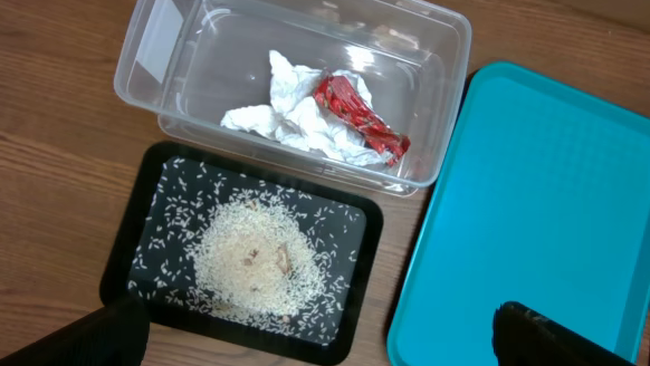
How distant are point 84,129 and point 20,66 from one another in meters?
0.107

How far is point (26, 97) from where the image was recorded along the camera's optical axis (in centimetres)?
41.9

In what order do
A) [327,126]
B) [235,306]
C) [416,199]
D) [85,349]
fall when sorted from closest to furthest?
[85,349] → [327,126] → [235,306] → [416,199]

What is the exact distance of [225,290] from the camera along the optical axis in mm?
413

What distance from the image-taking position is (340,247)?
432mm

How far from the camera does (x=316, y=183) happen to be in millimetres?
438

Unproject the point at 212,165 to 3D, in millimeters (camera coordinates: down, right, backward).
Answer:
(-20, -132, -427)

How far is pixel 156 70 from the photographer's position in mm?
390

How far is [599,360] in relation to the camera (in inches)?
2.49

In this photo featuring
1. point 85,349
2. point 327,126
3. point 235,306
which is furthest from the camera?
point 235,306

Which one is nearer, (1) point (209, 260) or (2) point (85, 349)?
(2) point (85, 349)

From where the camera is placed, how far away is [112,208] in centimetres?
41.4

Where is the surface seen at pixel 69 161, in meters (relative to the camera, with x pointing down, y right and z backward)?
(-0.025, -0.296, -0.415)

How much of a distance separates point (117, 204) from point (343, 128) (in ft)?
0.896

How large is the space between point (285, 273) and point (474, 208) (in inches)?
9.73

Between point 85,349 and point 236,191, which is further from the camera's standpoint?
point 236,191

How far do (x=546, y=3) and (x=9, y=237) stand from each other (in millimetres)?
735

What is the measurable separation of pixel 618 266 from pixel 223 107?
539 millimetres

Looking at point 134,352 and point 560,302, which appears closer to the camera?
point 134,352

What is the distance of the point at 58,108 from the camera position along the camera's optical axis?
421mm

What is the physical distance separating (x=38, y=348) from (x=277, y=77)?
38.2cm

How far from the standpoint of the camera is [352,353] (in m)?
0.424

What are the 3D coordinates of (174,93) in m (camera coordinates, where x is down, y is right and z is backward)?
(-0.106, -0.177, -0.426)
